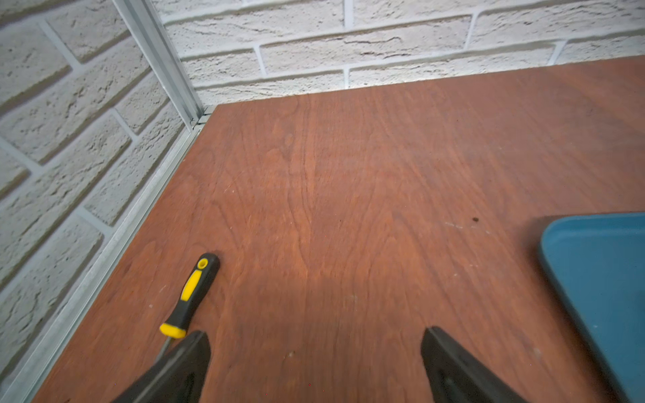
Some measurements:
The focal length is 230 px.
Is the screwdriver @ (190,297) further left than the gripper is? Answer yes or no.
yes

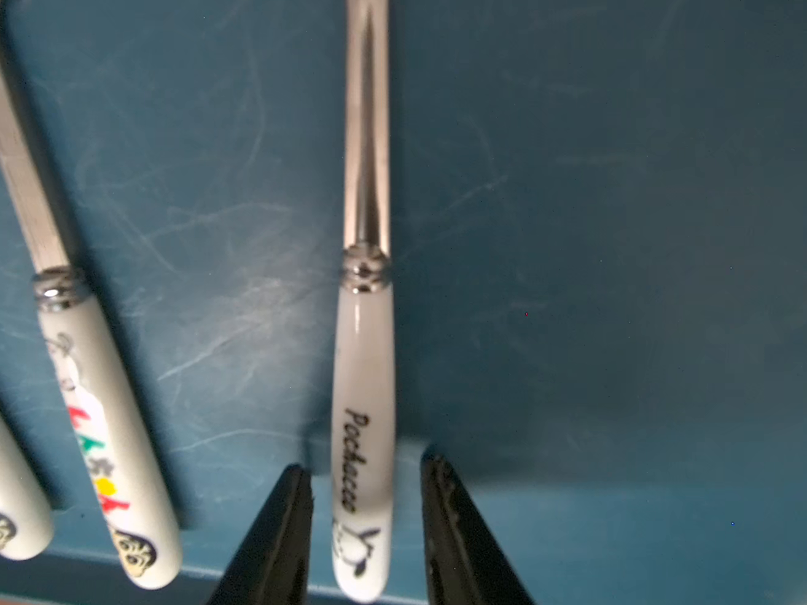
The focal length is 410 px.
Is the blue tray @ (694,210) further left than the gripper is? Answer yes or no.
no

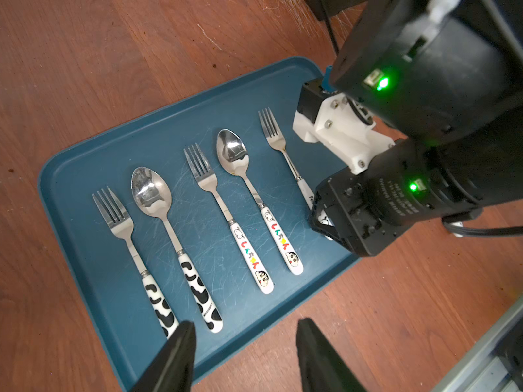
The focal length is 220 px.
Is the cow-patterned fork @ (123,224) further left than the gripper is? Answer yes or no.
yes

